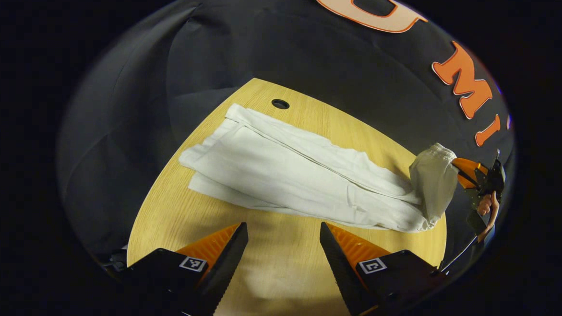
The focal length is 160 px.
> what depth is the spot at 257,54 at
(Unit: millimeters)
I'd estimate 312 millimetres.
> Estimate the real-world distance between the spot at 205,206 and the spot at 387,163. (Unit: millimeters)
approx 406 millimetres
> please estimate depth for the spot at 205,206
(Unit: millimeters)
Its depth is about 151 millimetres.
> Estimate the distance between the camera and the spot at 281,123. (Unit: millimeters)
284 millimetres or so.
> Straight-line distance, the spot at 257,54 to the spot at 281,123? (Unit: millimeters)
Approximately 242 millimetres.
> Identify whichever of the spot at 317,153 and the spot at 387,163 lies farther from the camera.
The spot at 387,163 is the farther one.
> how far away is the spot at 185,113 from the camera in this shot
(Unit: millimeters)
Roughly 385 millimetres.
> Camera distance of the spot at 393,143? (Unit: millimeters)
It's 425 millimetres away.
